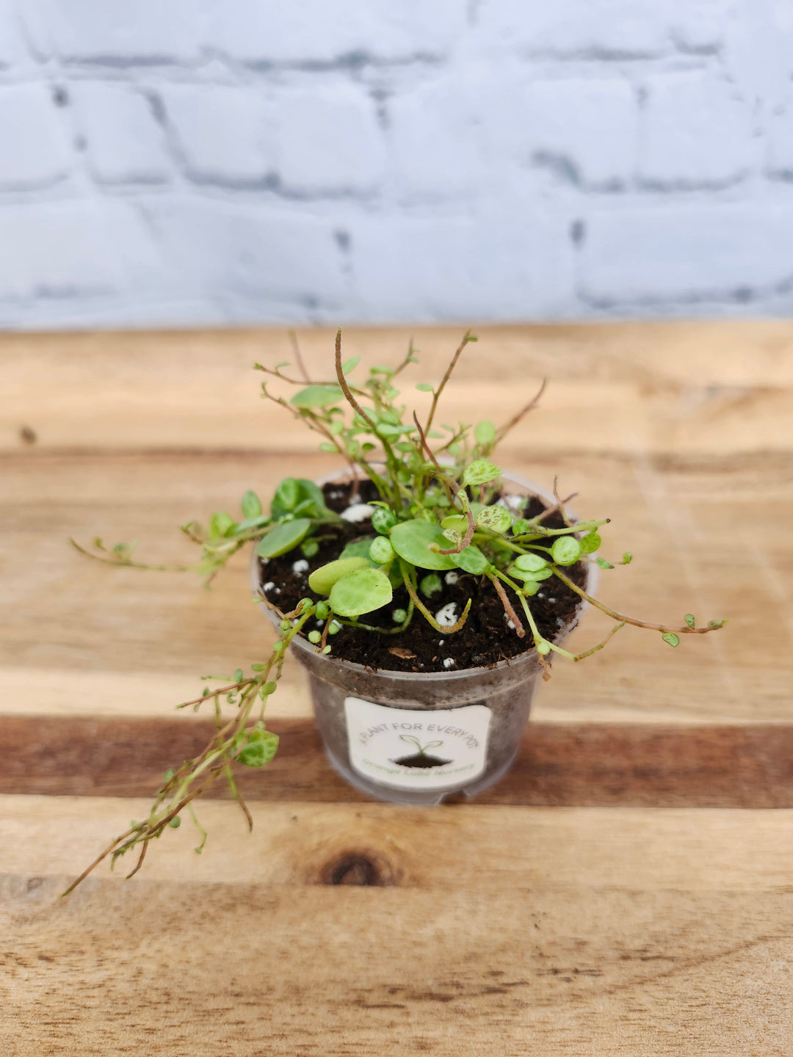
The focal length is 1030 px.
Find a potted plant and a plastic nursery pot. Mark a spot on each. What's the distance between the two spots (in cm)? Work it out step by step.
Potted plant: pixel (396, 600), depth ≈ 20.9 cm
Plastic nursery pot: pixel (422, 713), depth ≈ 20.3 cm
Difference across the image ≈ 2.2 cm
Depth difference = 20.9 - 20.3 = 0.6 cm
Straight-line distance = √(difference across the image² + depth difference²) = √(2.2² + 0.6²) = 2.3 cm
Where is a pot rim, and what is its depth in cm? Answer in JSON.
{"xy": [429, 674], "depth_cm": 19.2}
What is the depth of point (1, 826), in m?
0.229
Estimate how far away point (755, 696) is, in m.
0.254
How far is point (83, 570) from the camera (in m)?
0.300
